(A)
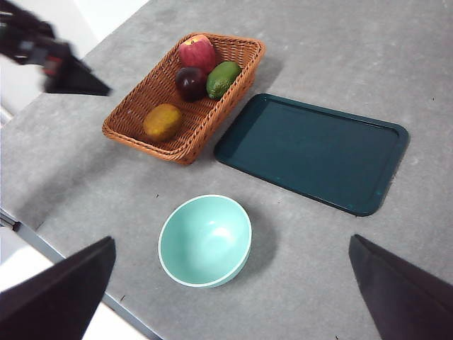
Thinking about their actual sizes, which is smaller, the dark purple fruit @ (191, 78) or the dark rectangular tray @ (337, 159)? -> the dark purple fruit
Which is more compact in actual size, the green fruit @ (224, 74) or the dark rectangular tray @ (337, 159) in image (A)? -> the green fruit
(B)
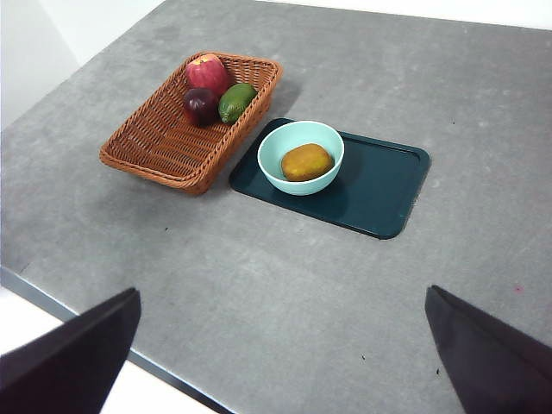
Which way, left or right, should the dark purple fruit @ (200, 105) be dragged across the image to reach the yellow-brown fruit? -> right
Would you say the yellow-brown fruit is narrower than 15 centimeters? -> yes
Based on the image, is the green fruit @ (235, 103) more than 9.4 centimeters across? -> no
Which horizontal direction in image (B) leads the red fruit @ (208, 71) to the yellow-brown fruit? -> right
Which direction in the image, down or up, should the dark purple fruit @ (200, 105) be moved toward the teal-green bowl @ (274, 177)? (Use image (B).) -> down
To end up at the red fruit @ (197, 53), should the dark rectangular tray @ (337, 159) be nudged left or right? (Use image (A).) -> left
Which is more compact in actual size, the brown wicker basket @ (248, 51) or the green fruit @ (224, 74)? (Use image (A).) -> the green fruit
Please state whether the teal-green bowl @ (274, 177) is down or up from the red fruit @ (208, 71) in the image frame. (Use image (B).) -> down
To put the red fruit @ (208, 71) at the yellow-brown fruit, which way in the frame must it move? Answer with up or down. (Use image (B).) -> down
